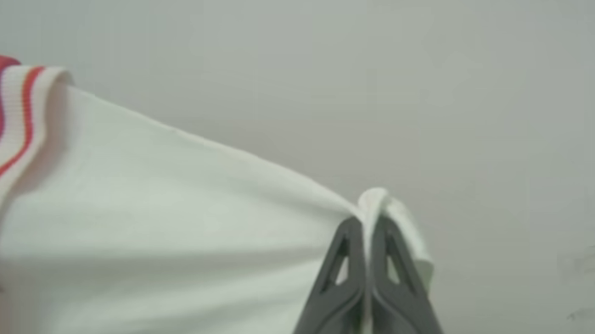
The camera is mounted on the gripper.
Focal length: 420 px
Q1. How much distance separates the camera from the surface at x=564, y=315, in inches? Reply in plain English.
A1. The distance between the lens and the surface at x=564, y=315 is 20.8 inches.

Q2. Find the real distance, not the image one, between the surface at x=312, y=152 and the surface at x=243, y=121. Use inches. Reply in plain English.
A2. The direct distance between the surface at x=312, y=152 and the surface at x=243, y=121 works out to 3.7 inches.

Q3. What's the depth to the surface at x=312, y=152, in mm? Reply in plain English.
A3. The range from the camera to the surface at x=312, y=152 is 530 millimetres.

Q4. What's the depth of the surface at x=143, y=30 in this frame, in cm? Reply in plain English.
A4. Measured from the camera, the surface at x=143, y=30 is 52.6 centimetres away.

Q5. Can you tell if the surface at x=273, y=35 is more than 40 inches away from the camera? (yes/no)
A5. No

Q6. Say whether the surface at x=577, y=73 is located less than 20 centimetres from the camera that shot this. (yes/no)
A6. No

